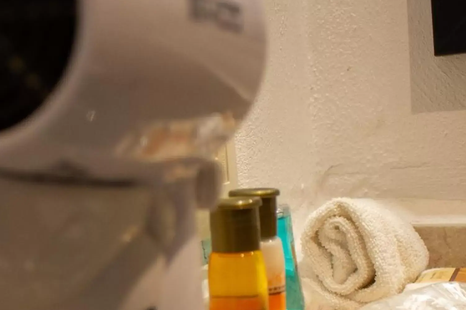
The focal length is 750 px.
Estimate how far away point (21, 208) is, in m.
0.180
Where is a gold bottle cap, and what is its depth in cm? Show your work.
Pixel: (236, 225)
Edge pixels: (229, 252), (243, 197)
Size in the image = √((243 - 229)² + (252 - 197)²) = 57 px
Real size ≈ 2.5 cm
Depth = focal length · real size / size in the image = 750 · 2.5 / 57 = 32.9 cm
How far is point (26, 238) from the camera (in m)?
0.184
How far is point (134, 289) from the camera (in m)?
0.214
